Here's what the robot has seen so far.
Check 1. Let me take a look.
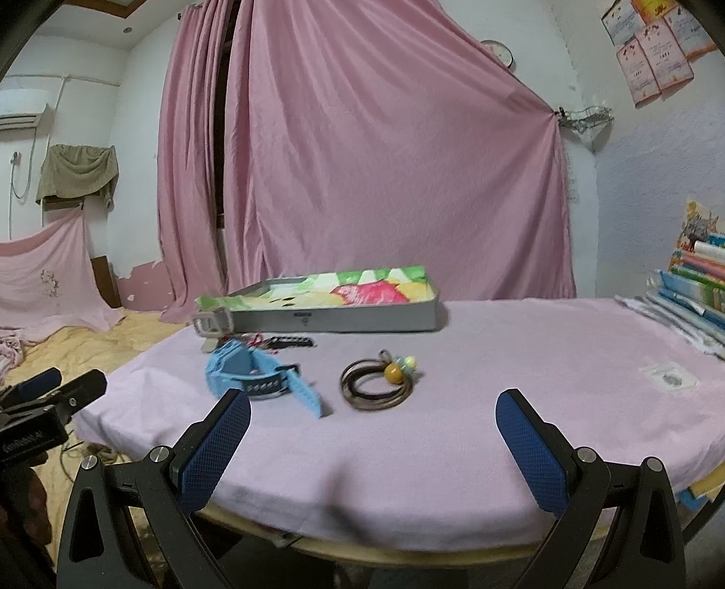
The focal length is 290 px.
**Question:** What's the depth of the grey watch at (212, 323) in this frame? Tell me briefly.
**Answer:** 329 mm, roughly.

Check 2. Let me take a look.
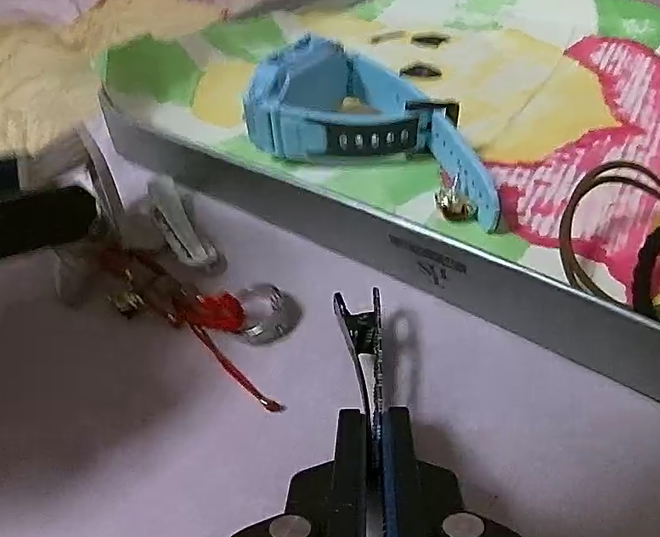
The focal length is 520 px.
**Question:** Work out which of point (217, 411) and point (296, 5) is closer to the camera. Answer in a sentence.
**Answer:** It looks like point (217, 411) is nearer.

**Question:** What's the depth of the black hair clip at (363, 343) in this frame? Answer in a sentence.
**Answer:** The camera is 145 mm from the black hair clip at (363, 343).

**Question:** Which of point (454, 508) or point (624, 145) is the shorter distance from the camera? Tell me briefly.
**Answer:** Going with point (454, 508).

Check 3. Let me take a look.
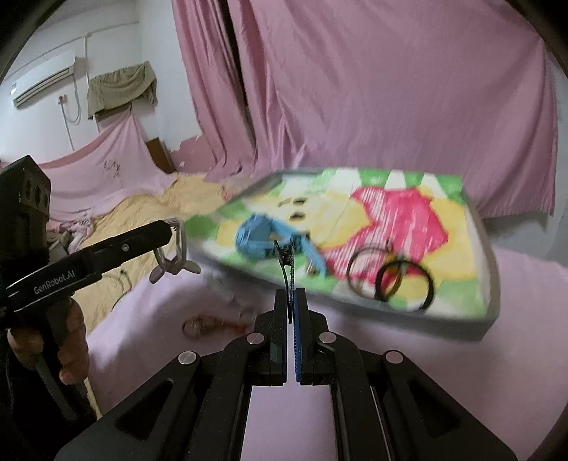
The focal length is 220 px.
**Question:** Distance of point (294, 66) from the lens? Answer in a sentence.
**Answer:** It's roughly 754 mm from the lens.

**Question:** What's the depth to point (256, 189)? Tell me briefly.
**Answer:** 384 mm from the camera.

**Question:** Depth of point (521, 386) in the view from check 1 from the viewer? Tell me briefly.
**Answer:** Roughly 206 mm from the viewpoint.

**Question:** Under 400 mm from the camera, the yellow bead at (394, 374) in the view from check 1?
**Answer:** Yes

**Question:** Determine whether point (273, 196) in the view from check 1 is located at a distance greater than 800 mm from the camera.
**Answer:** Yes

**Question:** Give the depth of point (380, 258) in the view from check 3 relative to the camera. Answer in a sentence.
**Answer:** I'd say 215 mm.

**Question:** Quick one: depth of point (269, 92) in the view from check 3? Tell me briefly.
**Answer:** About 876 mm.

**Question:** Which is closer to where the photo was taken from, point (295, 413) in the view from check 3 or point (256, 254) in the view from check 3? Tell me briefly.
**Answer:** point (295, 413) in the view from check 3

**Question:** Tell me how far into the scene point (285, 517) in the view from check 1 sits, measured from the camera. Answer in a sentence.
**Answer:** It's about 127 mm away.

